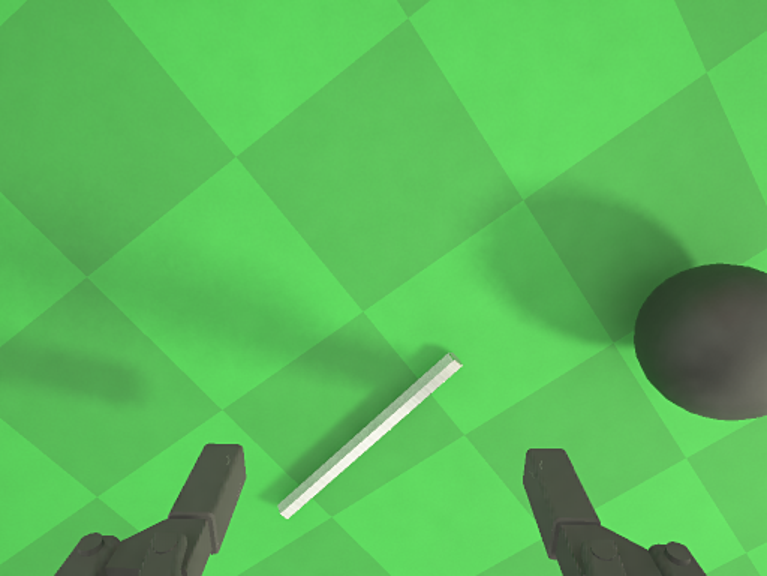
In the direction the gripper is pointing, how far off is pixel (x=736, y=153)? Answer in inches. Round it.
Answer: 1
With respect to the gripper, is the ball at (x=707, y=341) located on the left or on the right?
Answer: right
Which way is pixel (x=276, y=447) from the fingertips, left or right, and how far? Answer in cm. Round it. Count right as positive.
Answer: -3
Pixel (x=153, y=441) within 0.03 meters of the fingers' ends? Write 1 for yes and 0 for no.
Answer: 0
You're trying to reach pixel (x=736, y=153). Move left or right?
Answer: right
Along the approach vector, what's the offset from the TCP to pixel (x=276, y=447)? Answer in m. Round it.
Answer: 0.02
